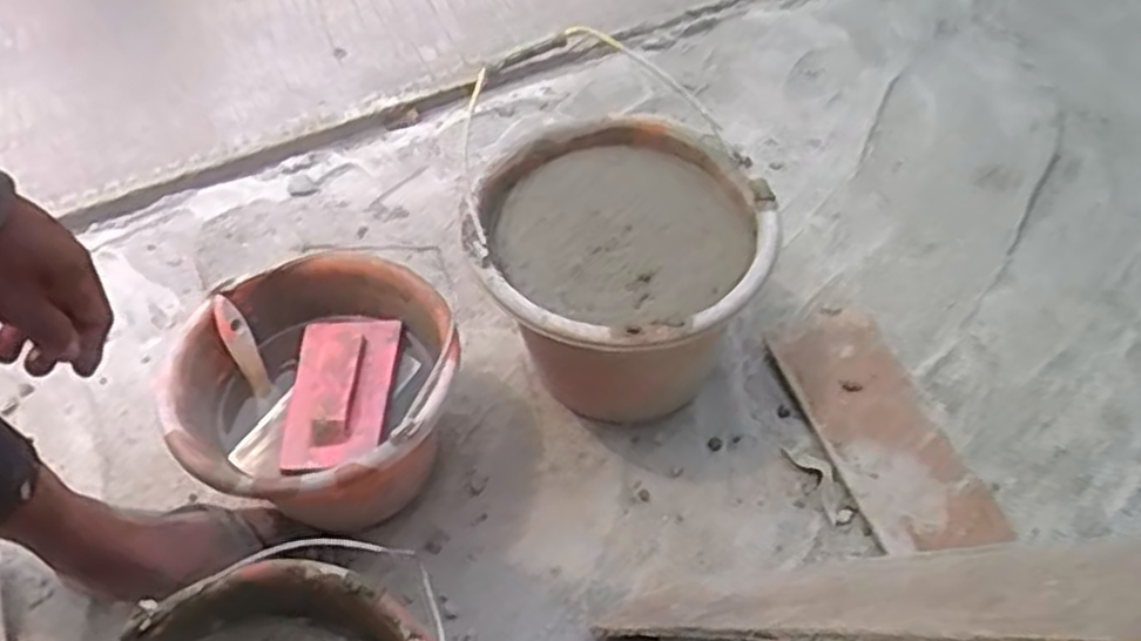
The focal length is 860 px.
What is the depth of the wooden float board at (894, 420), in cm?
80.6
